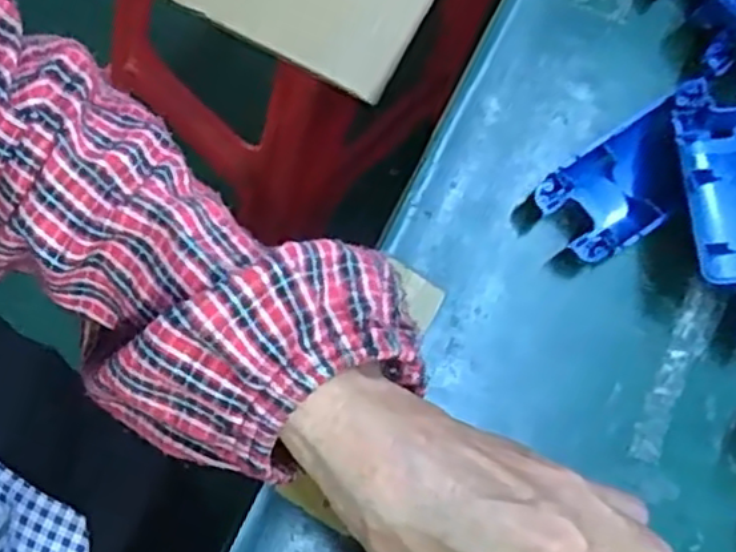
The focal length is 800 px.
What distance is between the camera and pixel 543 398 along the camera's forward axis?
0.357 meters

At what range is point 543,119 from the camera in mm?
389

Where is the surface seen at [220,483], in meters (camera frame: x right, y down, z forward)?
(-0.097, 0.135, 0.501)

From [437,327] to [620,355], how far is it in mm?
77

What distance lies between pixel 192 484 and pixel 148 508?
32 millimetres

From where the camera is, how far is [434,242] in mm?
371

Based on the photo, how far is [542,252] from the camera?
385 millimetres

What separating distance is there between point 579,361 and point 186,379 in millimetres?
179

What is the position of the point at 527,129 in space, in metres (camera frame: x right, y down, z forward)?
(0.065, -0.063, 0.387)

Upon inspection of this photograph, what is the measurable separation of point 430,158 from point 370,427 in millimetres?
153

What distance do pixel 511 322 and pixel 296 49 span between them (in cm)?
25.9

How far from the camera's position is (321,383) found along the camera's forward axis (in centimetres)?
26.4

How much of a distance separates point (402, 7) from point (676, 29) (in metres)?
0.183

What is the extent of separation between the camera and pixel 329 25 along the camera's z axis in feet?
1.744

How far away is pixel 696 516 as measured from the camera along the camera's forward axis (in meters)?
0.355

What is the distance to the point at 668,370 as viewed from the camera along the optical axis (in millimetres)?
371

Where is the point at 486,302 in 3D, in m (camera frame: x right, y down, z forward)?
(0.047, 0.013, 0.364)

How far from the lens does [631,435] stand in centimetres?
36.0
